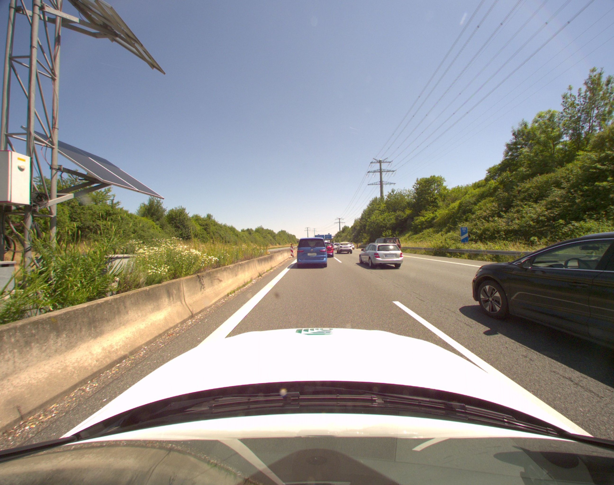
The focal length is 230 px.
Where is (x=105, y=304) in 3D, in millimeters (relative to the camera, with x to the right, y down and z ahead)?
(-2727, 829, 3041)

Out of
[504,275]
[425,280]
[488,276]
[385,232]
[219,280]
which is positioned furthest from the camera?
[385,232]

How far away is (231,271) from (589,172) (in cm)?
2296

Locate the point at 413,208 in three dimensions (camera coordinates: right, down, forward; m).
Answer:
(20.34, -6.42, 45.98)

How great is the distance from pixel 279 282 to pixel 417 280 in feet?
17.7

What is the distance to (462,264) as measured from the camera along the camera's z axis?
46.7 ft

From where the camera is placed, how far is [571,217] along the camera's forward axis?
582 inches

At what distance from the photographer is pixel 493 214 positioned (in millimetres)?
22289

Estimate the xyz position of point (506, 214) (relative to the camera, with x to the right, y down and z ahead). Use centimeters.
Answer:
(1682, -228, 1984)

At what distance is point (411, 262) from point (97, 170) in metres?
16.4

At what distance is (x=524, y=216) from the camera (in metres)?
18.4

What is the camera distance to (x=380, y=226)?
54278mm

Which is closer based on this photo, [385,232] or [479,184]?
[479,184]

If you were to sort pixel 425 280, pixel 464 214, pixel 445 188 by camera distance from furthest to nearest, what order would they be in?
pixel 445 188, pixel 464 214, pixel 425 280

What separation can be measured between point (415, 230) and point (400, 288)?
122 ft

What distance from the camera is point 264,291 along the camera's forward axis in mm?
7366

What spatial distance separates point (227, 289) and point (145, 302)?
126 inches

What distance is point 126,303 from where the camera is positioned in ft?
10.9

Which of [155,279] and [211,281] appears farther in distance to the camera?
[211,281]

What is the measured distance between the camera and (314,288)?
7.62 m

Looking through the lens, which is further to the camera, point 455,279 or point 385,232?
point 385,232

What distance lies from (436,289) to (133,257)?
7.71 metres

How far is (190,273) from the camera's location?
223 inches
